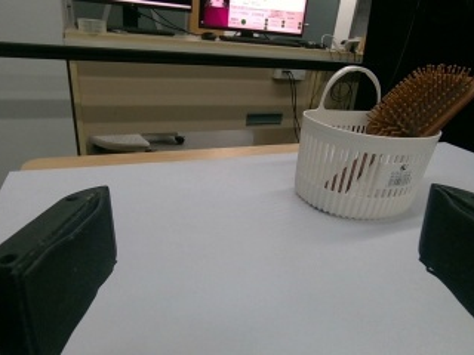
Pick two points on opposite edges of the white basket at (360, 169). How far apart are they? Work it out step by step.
Actual span ≈ 14.3 cm
Edge pixels: (302, 122), (423, 173)
Span in pixels = √((423 - 302)² + (173 - 122)²) = 131 px
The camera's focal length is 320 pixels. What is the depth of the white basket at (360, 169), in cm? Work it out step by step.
Depth = focal length × actual span / span in pixels = 320 × 14.3 / 131 = 34.9 cm
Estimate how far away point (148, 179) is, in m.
0.416
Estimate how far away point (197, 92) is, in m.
1.500
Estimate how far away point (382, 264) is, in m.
0.297
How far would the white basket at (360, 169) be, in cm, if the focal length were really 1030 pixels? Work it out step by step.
Depth = focal length × actual span / span in pixels = 1030 × 14.3 / 131 = 112.4 cm
